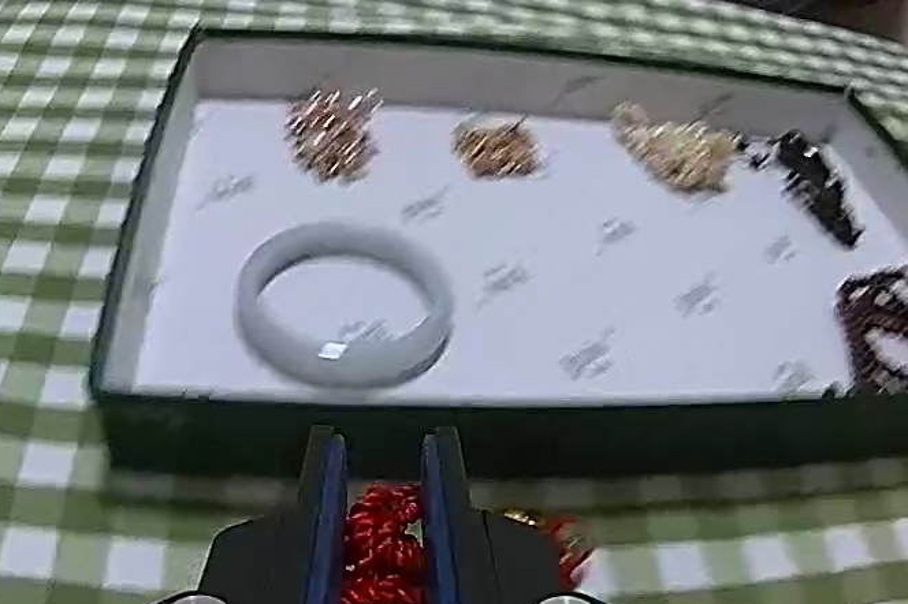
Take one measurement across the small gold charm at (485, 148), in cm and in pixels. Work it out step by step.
Physical span ≈ 3.6 cm
Opposite edges: (454, 148), (538, 148)
Span in the image = 538 − 454 = 84 px
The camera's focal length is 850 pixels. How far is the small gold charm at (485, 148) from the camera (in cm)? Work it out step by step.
Depth = focal length × physical span / span in the image = 850 × 3.6 / 84 = 36.4 cm
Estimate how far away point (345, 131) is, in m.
0.337
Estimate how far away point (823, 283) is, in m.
0.311
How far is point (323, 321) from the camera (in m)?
0.267
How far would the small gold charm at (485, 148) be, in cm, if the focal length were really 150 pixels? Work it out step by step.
Depth = focal length × physical span / span in the image = 150 × 3.6 / 84 = 6.4 cm
